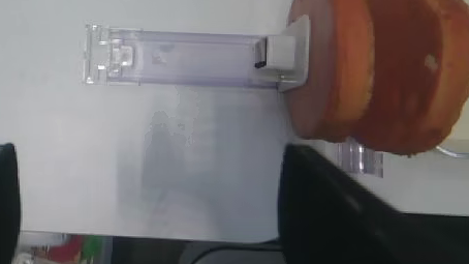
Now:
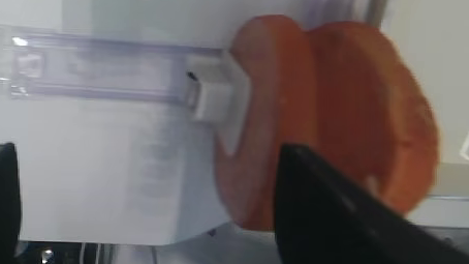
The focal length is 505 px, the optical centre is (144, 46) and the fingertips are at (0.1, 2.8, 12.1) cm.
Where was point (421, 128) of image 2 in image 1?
[456, 5]
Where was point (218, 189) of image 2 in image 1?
[290, 121]
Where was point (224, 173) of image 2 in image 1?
[297, 101]
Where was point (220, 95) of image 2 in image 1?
[285, 46]
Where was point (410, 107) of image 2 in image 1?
out of view
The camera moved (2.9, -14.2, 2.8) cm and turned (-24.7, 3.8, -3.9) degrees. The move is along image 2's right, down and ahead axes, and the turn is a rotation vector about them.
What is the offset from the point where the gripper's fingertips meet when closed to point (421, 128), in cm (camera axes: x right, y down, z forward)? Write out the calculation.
Same point in image 1: (456, 5)
Lens distortion: small
Corrected for the turn = (456, 5) rotated by (24.7, -3.8, 3.9) degrees = (457, -207)
Shift in y = -207 − 128 = -335 px
Pixels from centre = -207 − 46 = -253 px
Depth = (focal length × move down − pixels from centre × move ahead) / shift = (505 × (-14.2) − (-253) × 2.8) / (-335) = (-7171 − (-708.4)) / (-335) = -6462.6 / (-335) = 19.3 cm
Right of the camera = (x − centre x) × depth / focal length = (421 − 144) × 19.3 / 505 = 10.6 cm
Down from the camera = (y − centre y) × depth / focal length = (128 − 46) × 19.3 / 505 = 3.1 cm
From the fingertips = (right, down, depth) − fingertips = (10.6, 3.1, 19.3) − (0.1, 2.8, 12.1) = (10.5, 0.3, 7.2) cm
Would closing now pinch that exact spot? no
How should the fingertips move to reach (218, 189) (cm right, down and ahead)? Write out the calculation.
Same point in image 1: (290, 121)
Lens distortion: small
Corrected for the turn = (290, 121) rotated by (24.7, -3.8, 3.9) degrees = (259, -92)
Shift in y = -92 − 189 = -281 px
Pixels from centre = -92 − 46 = -138 px
Depth = (focal length × move down − pixels from centre × move ahead) / shift = (505 × (-14.2) − (-138) × 2.8) / (-281) = (-7171 − (-386.4)) / (-281) = -6784.6 / (-281) = 24.1 cm
Right of the camera = (x − centre x) × depth / focal length = (218 − 144) × 24.1 / 505 = 3.5 cm
Down from the camera = (y − centre y) × depth / focal length = (189 − 46) × 24.1 / 505 = 6.8 cm
From the fingertips = (right, down, depth) − fingertips = (3.5, 6.8, 24.1) − (0.1, 2.8, 12.1) = (3.4, 4.0, 12.0) cm
Would closing now pinch that exact spot? no
